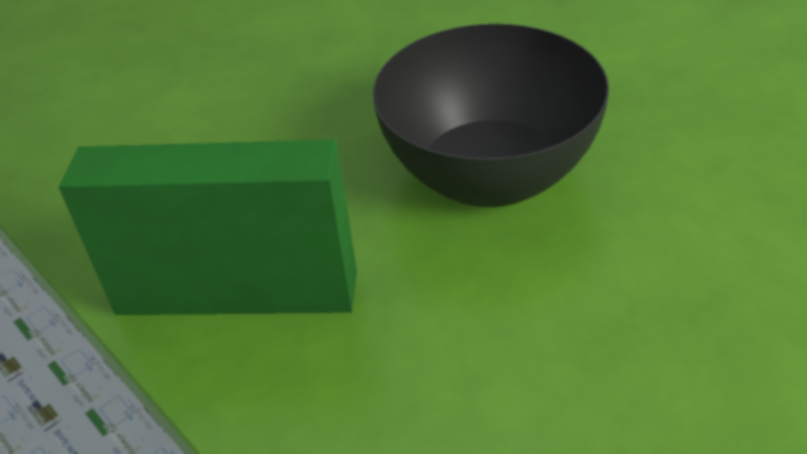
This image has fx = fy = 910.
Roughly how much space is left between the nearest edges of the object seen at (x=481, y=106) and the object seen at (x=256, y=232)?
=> 59 mm
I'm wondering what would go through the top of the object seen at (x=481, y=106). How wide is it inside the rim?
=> 159 mm
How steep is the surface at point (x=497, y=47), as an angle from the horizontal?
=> 77 deg
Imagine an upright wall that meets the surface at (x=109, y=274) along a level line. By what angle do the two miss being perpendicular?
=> 90 deg
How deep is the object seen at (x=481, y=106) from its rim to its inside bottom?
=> 67 mm
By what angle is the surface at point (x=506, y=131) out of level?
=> 0 deg
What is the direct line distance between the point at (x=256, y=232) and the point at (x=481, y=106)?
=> 247 mm
